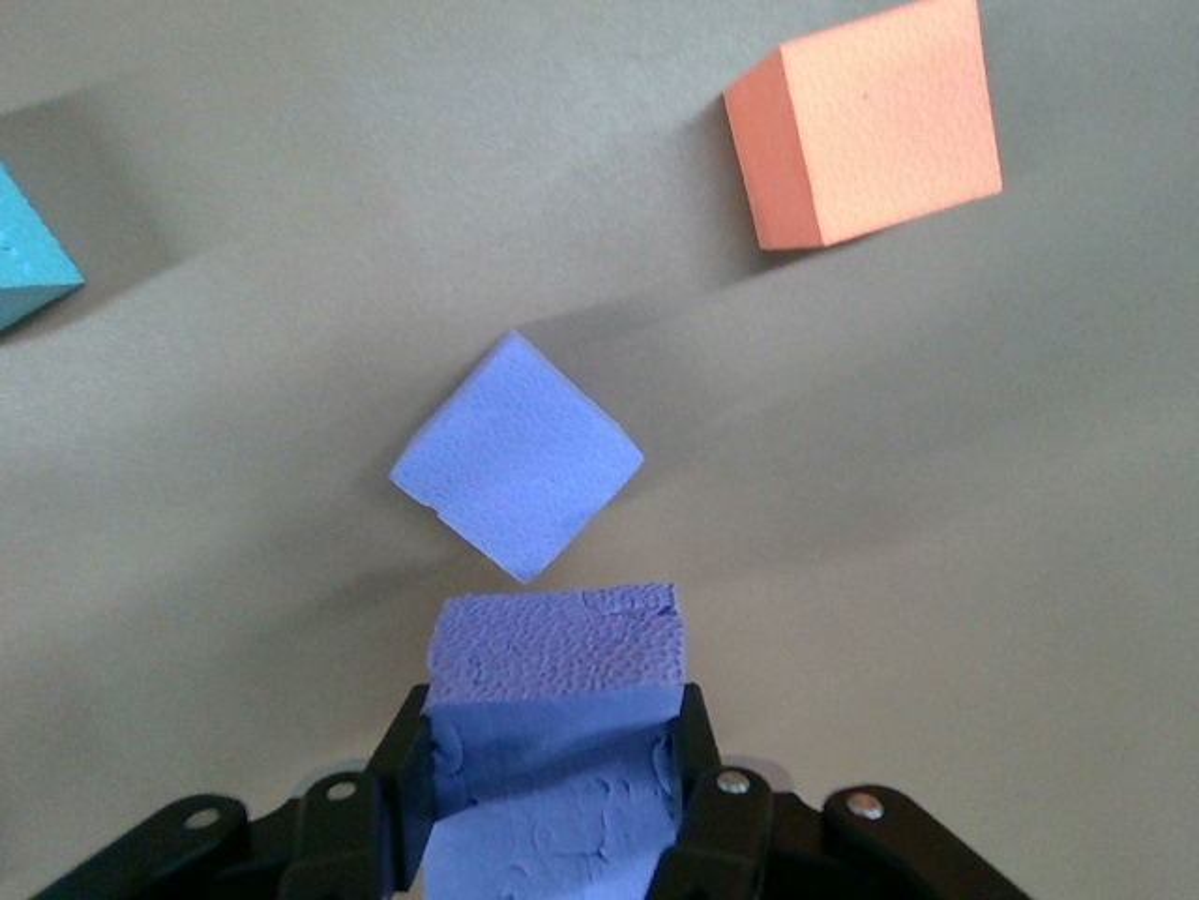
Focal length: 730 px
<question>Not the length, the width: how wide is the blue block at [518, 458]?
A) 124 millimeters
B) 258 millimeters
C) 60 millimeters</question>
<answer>C</answer>
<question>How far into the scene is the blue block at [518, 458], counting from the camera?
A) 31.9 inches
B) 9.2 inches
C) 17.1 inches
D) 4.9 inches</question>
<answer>B</answer>
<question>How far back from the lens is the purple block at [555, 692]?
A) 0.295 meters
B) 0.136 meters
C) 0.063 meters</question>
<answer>B</answer>
